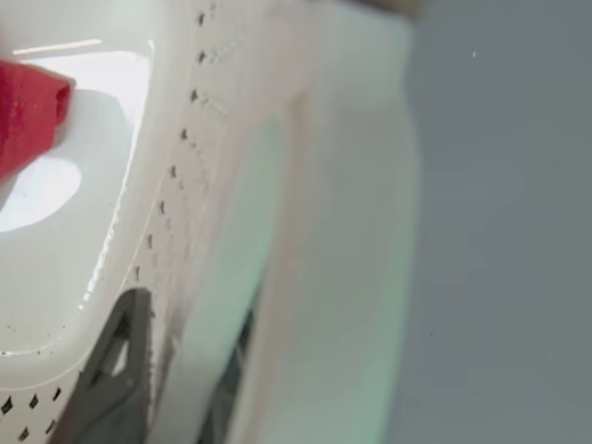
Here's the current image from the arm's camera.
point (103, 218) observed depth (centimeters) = 23.1
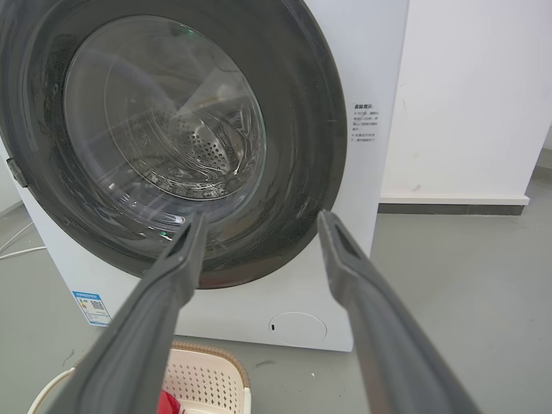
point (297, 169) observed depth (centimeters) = 37.1
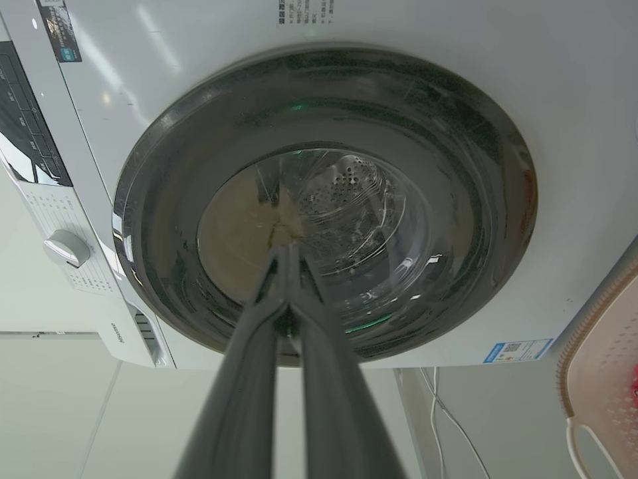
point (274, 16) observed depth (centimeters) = 28.0
